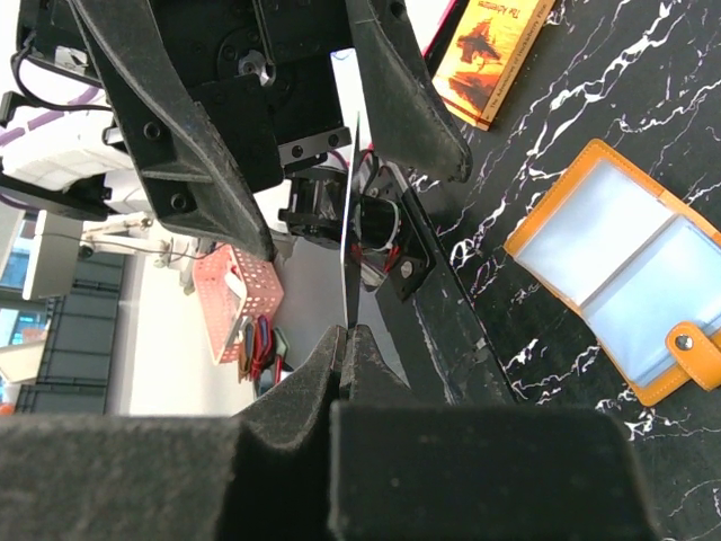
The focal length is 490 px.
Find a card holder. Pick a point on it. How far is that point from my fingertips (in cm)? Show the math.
Where the fingertips would meet: at (346, 333), depth ≈ 14.9 cm
Card holder: at (622, 250), depth ≈ 33.1 cm
Forward = object depth − fingertip depth = 33.1 − 14.9 = 18.2 cm
Right of the fingertips ≈ 17.8 cm
Down from the fingertips ≈ -3.4 cm
Straight-line distance = √(forward² + right² + down²) = √(18.2² + 17.8² + (-3.4)²) = 25.7 cm
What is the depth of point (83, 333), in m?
2.434
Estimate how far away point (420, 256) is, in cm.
55.7
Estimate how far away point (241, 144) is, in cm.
21.6
